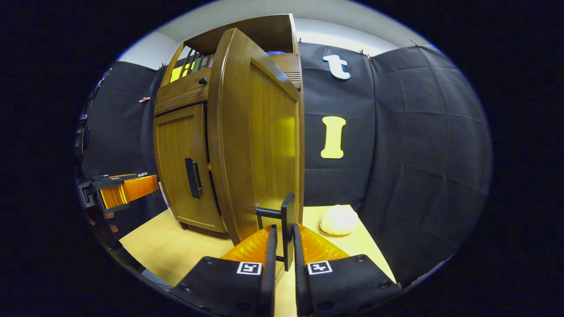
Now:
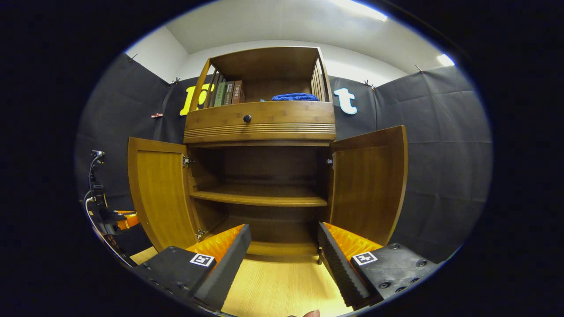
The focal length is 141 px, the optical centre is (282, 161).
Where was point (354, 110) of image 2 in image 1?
[347, 75]
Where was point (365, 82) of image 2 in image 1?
[360, 52]
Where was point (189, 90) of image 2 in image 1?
[173, 72]
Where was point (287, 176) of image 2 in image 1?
hidden
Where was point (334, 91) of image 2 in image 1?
[322, 57]
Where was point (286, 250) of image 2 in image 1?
hidden
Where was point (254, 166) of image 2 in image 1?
hidden
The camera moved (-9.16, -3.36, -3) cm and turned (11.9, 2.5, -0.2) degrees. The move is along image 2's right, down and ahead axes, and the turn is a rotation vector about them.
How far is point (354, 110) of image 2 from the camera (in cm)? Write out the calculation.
Match in image 1: (347, 75)
Lens distortion: too large to triangulate
Estimated depth ≈ 57.8 cm
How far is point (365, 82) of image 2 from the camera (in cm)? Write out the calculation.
Match in image 1: (360, 52)
Lens distortion: too large to triangulate
Estimated depth ≈ 58.9 cm
